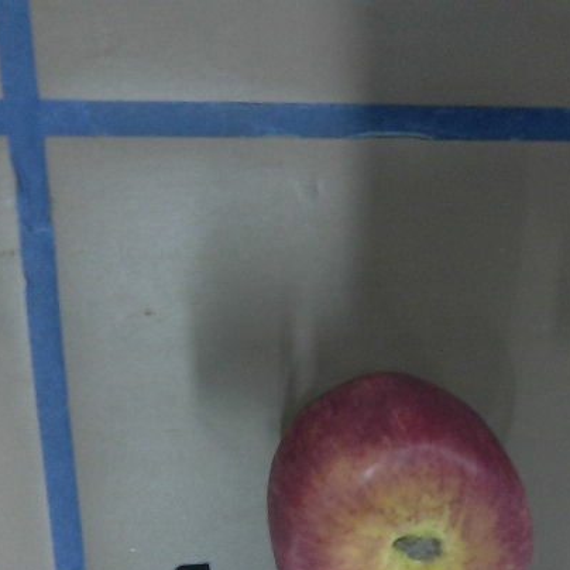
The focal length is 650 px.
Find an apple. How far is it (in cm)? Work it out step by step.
Position in the image: (398, 515)
Edge pixels: (271, 542), (523, 489)
Span in the image = sqrt((523 - 271)**2 + (542 - 489)**2) = 258 px
Physical span ~ 6.9 cm
Distance = focal length * physical span / span in the image = 650 * 6.9 / 258 = 17.4 cm
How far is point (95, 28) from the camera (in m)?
0.18
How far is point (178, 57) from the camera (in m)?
0.19
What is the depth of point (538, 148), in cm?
20.3
